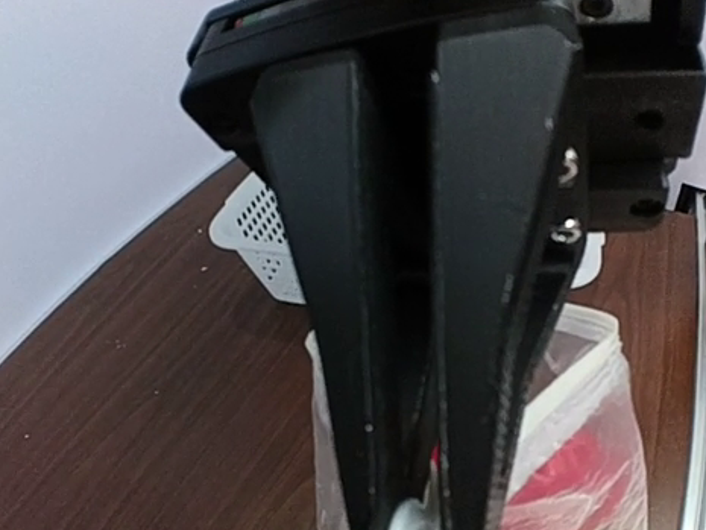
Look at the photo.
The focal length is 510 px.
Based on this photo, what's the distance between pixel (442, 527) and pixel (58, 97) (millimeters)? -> 670 millimeters
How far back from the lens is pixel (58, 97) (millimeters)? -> 553 millimeters
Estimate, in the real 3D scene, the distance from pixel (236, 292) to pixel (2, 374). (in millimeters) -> 308 millimeters
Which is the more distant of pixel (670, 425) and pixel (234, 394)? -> pixel (234, 394)
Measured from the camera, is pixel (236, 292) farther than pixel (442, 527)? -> yes
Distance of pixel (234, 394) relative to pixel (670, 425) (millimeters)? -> 382 millimeters
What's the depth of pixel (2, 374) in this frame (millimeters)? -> 501 millimeters
